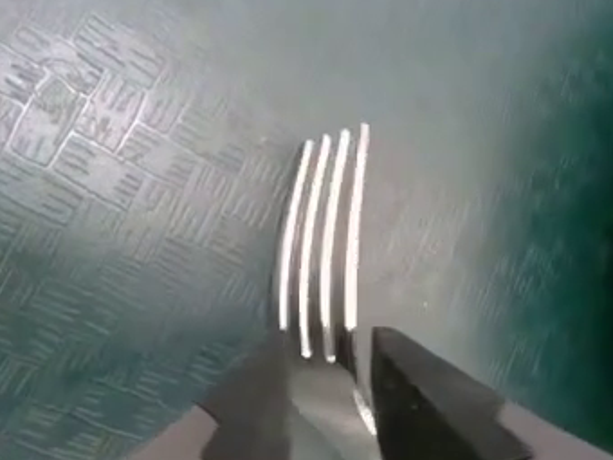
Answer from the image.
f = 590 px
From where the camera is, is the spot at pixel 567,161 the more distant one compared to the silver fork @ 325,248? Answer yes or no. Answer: yes
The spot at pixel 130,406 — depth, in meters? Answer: Maybe 0.11 meters.
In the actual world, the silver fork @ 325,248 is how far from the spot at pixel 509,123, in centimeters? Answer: approx 7 centimeters
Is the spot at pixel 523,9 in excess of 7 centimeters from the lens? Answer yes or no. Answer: yes
